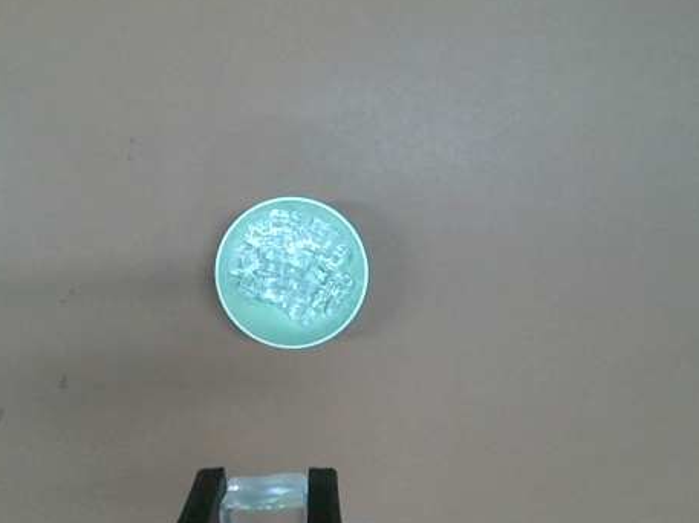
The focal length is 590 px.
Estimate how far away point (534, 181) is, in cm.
55.4
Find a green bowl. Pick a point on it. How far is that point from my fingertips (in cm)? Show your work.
Where the fingertips would meet: at (265, 500), depth ≈ 16.4 cm
Green bowl: at (259, 320), depth ≈ 54.9 cm
Ahead = object depth − fingertip depth = 54.9 − 16.4 = 38.5 cm
Right of the fingertips ≈ -3.1 cm
Down from the fingertips ≈ -2.7 cm
Total distance = √(ahead² + right² + down²) = √(38.5² + (-3.1)² + (-2.7)²) = 38.7 cm
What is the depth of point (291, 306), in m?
0.56
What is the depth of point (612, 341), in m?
0.58
